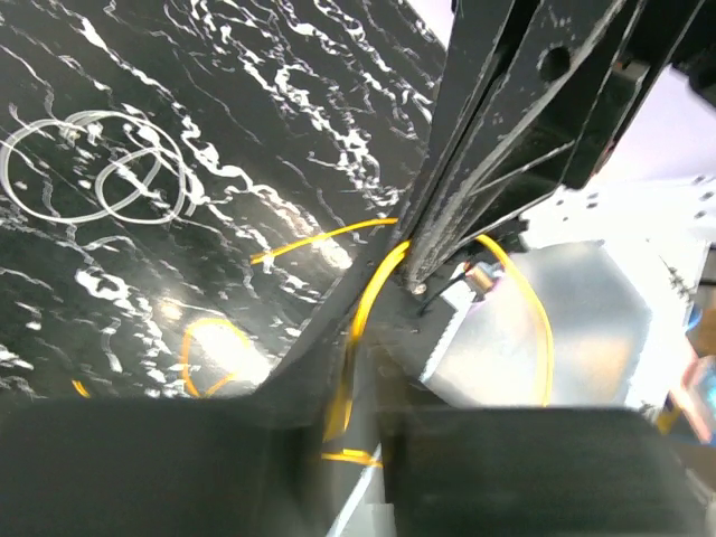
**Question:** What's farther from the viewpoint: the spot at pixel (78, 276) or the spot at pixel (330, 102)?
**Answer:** spot at pixel (330, 102)

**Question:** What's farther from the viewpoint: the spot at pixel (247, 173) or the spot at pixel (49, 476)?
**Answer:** spot at pixel (247, 173)

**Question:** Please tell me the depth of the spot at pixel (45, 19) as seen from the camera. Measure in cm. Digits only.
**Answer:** 41.3

